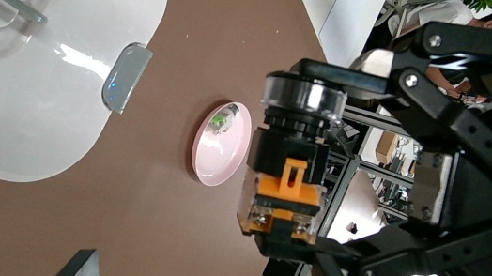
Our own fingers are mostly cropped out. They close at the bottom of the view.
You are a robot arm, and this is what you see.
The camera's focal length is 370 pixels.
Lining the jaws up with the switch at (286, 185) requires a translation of 4 centimeters to the right and 4 centimeters up.
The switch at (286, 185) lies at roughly 15 centimeters from the camera.
